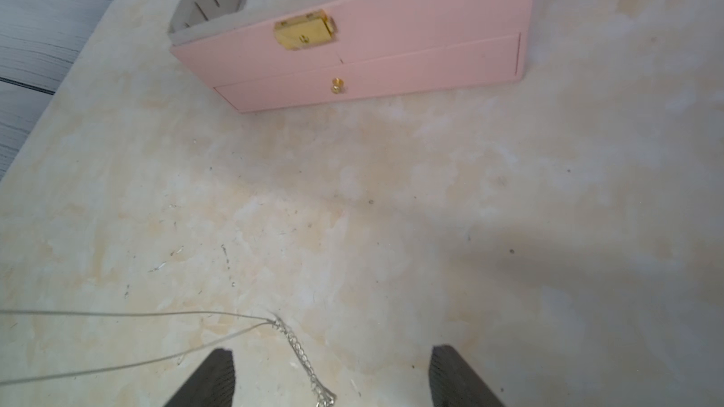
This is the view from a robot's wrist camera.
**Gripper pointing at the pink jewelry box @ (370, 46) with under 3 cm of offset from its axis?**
No

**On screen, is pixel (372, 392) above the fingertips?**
No

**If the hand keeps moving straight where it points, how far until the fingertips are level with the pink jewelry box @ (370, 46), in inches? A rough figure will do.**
About 5 in

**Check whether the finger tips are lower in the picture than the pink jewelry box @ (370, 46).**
Yes

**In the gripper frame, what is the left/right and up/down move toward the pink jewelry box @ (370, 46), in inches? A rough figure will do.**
Right: 1 in, then up: 3 in

